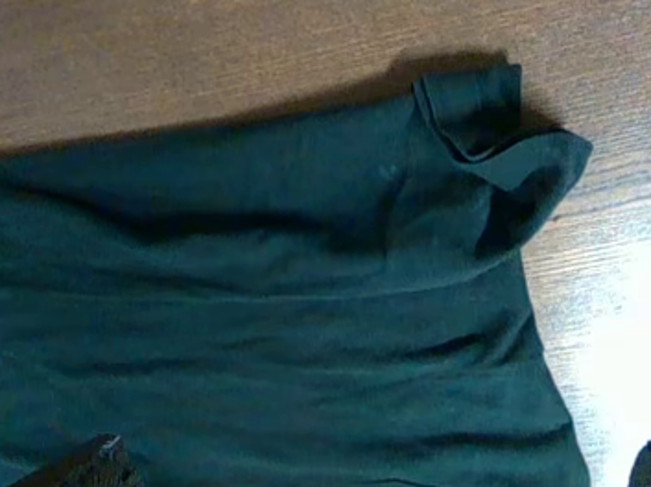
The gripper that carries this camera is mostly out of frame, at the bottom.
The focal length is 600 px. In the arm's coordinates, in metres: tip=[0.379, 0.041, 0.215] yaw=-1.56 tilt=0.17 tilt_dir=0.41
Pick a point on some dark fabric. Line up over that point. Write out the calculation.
Dark fabric: at (229, 296)
Where the gripper would land: (413, 209)
Offset right in the picture ≈ -0.101 m
Offset up in the picture ≈ -0.053 m
Picture right, in the arm's axes = (cos(yaw), sin(yaw)) = (cos(-1.56), sin(-1.56)) = (0.011, -1.000)
Picture up, in the arm's axes = (-sin(yaw), cos(yaw)) = (1.000, 0.011)
Move = offset right × picture right + offset up × picture up = -0.101 × (0.011, -1.000) + (-0.053) × (1.000, 0.011) = (-0.054, 0.100) m
Goal = tip + move = (0.379, 0.041) + (-0.054, 0.100) = (0.325, 0.141) m
Length of the move = √((-0.054)² + 0.100²) = 0.114 m
Lined up before the move (within 0.02 m)? 0.114 ≥ 0.02, so no
